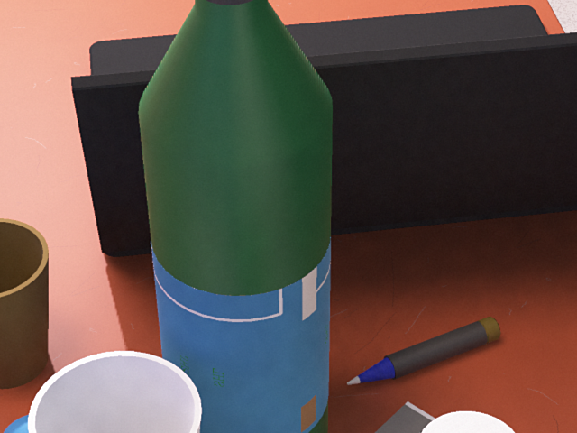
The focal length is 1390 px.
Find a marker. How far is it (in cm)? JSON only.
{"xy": [432, 351], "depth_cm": 81.7}
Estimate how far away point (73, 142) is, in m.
0.992
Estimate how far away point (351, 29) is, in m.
1.077
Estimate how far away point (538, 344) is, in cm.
83.9
